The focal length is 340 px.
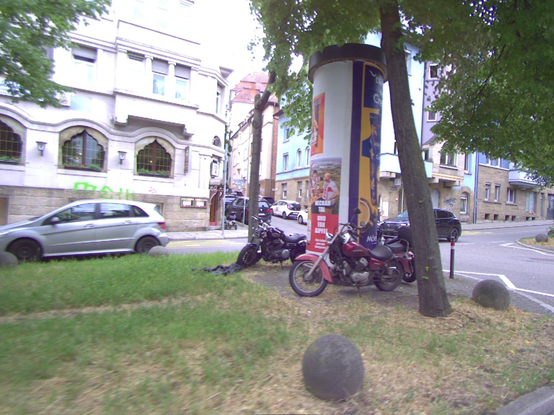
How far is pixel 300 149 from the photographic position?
32901 millimetres

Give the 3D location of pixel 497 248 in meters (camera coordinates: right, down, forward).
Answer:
(8.52, 1.52, 12.86)

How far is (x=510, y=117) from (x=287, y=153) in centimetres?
3085

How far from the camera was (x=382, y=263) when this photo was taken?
547 centimetres

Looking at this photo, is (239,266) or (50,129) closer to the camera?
(239,266)

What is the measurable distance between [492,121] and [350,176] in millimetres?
2401

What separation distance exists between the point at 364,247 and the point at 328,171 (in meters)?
1.49

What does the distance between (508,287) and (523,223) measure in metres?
28.3

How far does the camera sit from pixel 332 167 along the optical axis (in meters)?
6.05

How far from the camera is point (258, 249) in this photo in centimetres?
764

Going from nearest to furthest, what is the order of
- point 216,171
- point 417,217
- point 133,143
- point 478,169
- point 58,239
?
1. point 417,217
2. point 58,239
3. point 133,143
4. point 216,171
5. point 478,169

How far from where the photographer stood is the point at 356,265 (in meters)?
5.35

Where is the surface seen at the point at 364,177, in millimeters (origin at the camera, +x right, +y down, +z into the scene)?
(1583, -509, 6089)

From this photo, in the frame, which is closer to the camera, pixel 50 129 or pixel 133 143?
pixel 50 129

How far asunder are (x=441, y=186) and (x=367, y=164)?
24985mm

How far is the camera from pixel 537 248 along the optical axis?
1405 centimetres

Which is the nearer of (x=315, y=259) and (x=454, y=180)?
(x=315, y=259)

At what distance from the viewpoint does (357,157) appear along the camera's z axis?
6.05 m

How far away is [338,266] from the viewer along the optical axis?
5.21 metres

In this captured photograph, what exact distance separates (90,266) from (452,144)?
678 centimetres

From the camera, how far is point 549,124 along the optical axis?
16.2ft

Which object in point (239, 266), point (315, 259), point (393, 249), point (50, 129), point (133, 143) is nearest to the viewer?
point (315, 259)

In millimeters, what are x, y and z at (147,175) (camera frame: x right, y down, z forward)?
(-6292, -1503, 16885)
